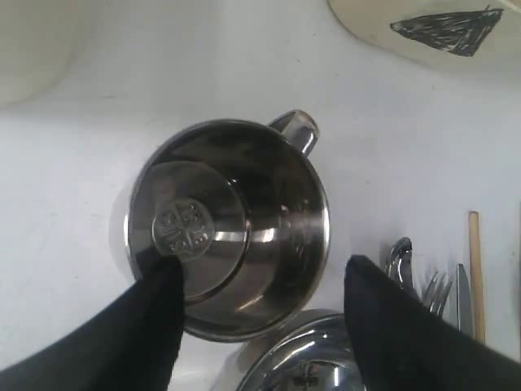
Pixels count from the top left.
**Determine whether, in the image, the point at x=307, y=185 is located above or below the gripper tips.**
Above.

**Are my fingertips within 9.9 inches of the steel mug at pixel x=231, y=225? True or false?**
True.

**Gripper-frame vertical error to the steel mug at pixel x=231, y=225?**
1.3 inches down.

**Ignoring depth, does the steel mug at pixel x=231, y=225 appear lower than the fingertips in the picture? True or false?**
False.

